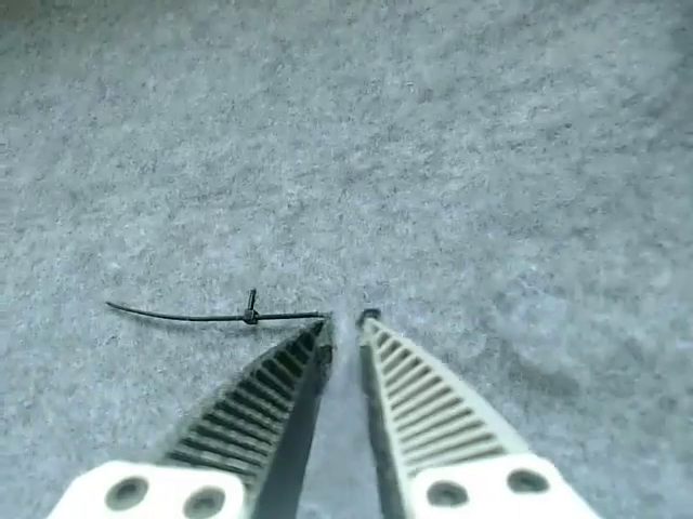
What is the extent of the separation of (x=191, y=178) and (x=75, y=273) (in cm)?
7.0

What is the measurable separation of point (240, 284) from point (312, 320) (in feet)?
0.12

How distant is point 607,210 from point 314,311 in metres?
0.10

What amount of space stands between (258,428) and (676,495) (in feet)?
0.36

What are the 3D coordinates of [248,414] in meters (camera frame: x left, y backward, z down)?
(0.019, -0.097, 0.031)

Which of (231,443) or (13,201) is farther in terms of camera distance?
(13,201)

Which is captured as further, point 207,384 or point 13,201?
point 13,201

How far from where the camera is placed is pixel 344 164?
0.656 ft

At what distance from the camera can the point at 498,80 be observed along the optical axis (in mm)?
190

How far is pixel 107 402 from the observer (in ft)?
0.64

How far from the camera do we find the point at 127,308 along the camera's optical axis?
0.21 meters

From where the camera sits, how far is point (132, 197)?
235 mm

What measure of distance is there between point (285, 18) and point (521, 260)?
0.17 meters

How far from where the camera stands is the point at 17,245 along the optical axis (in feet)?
0.82

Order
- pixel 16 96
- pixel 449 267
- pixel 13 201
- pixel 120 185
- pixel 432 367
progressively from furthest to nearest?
pixel 16 96 → pixel 13 201 → pixel 120 185 → pixel 449 267 → pixel 432 367

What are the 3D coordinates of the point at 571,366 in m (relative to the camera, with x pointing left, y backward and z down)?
(-0.066, -0.144, 0.031)

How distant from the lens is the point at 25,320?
0.751ft

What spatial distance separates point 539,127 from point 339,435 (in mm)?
129

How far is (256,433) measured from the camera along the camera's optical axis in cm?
9.3

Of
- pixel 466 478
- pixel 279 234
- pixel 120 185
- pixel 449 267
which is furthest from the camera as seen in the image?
pixel 120 185

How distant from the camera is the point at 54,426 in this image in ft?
0.66

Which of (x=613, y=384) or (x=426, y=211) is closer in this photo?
(x=613, y=384)

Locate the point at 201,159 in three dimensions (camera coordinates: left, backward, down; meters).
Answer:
(0.068, -0.229, -0.047)
